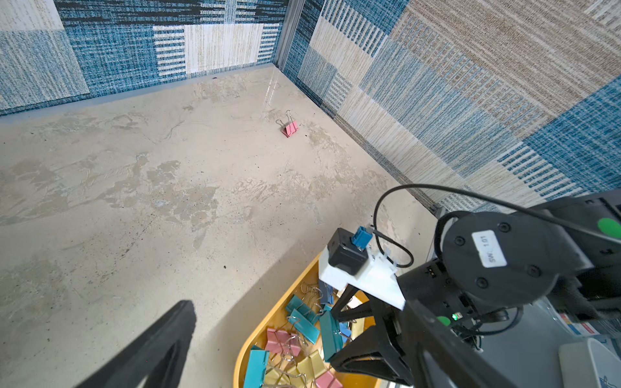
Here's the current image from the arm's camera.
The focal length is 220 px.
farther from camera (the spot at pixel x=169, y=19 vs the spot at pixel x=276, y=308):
spot at pixel x=169, y=19
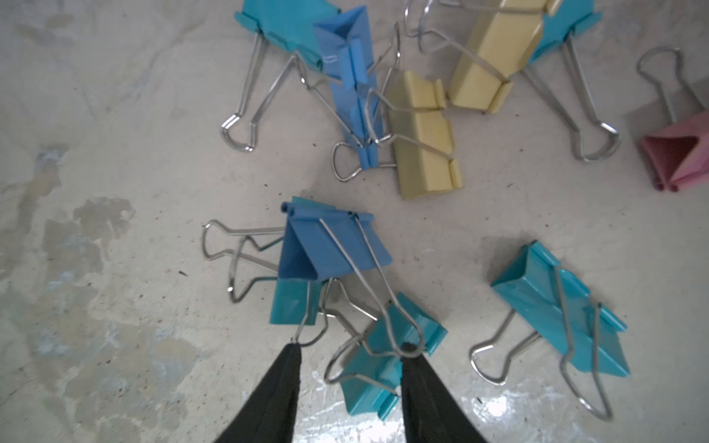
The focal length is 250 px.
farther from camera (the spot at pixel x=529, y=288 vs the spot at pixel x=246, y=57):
spot at pixel x=246, y=57
